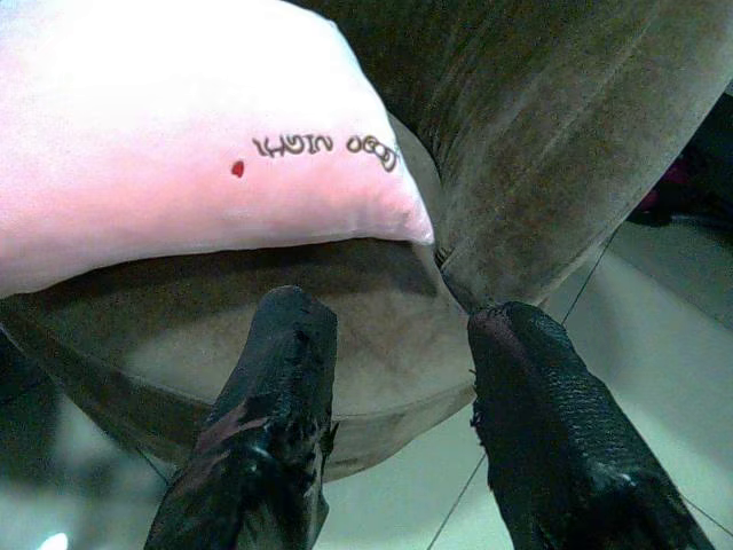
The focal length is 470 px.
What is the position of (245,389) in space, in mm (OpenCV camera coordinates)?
(-17, 16, 65)

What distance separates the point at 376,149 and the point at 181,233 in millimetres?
155

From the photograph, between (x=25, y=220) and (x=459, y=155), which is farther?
(x=459, y=155)

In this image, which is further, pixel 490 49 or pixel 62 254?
pixel 490 49

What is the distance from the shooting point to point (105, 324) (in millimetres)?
344

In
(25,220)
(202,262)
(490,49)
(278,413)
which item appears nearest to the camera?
(278,413)

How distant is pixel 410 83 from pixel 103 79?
1.316ft

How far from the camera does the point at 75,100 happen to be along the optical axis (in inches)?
11.12

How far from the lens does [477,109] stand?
18.52 inches

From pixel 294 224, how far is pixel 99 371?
0.186 metres

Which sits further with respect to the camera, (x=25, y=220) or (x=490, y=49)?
(x=490, y=49)

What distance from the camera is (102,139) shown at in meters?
0.282

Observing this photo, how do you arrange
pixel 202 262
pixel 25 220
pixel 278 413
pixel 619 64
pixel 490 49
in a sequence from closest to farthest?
pixel 278 413, pixel 25 220, pixel 619 64, pixel 202 262, pixel 490 49

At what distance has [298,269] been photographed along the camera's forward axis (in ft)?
1.337

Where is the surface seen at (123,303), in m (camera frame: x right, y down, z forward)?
(-0.184, 0.023, 0.351)

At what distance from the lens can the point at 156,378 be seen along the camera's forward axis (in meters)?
0.337

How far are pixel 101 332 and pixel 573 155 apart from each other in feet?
1.181

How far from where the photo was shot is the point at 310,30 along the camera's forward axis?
0.375 m

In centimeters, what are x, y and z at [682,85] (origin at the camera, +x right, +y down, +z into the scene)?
(20.5, -12.2, 30.4)

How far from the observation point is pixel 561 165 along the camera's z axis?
1.068 feet

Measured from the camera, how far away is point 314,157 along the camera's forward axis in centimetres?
33.0

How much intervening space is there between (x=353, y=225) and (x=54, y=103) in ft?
0.679

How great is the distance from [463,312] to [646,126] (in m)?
0.212
